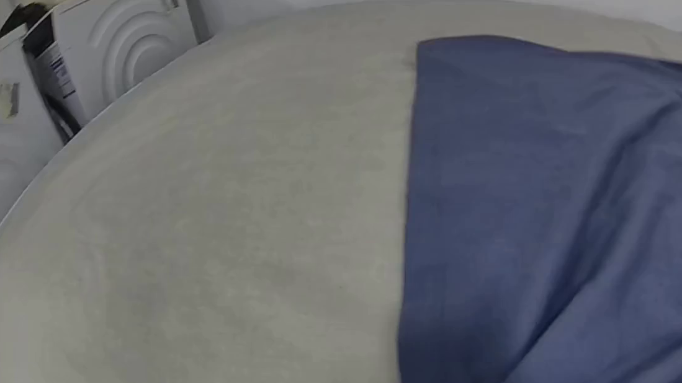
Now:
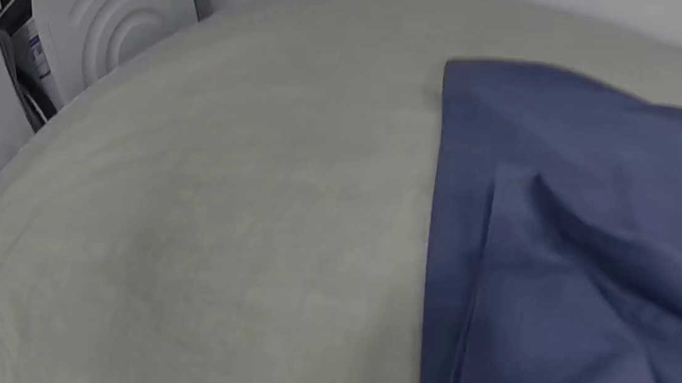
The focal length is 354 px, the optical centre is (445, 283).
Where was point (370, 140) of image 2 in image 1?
[370, 86]
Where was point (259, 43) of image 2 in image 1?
[271, 48]
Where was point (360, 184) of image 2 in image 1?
[367, 105]
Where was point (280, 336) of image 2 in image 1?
[327, 164]
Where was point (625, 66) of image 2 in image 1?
[562, 32]
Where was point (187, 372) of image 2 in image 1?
[267, 189]
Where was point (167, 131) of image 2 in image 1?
[218, 102]
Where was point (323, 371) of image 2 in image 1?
[354, 172]
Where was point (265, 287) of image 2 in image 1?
[315, 149]
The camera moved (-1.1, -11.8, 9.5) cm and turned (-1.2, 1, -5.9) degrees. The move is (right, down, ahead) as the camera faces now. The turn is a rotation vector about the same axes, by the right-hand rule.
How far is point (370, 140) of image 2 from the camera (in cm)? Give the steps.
In image 1: (370, 86)
Lens distortion: too large to triangulate
Estimated depth ≈ 21.5 cm
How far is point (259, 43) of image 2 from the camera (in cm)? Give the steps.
In image 1: (271, 48)
Lens distortion: too large to triangulate
Estimated depth ≈ 36.9 cm
